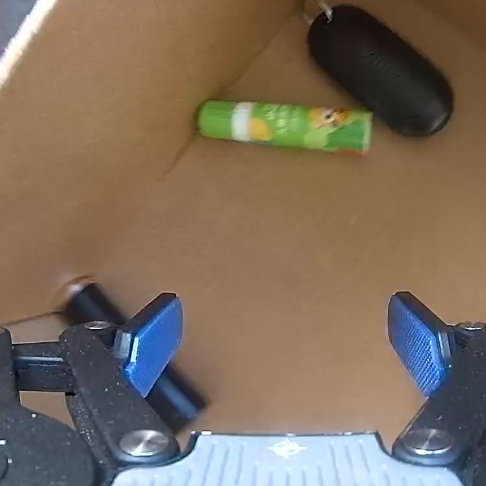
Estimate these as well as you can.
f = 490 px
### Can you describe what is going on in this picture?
A gripper with blue finger pads is held open over the inside of a brown cardboard box. A green tube with a printed design and a black oval case lie near the far side of the box, and a black cylinder is partly hidden behind the left finger.

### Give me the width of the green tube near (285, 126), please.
around 1.6 centimetres

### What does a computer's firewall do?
Filters network traffic to block unwanted connections

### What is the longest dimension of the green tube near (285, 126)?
around 6.6 centimetres

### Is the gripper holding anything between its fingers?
No, there is nothing between its fingers.

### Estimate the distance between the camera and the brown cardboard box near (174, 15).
around 12.8 centimetres

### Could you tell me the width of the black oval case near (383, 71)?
around 3.0 centimetres

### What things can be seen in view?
Cardboard box, green tube, black oval case, black cylinder, gripper

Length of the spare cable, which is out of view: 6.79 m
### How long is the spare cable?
6.79 m

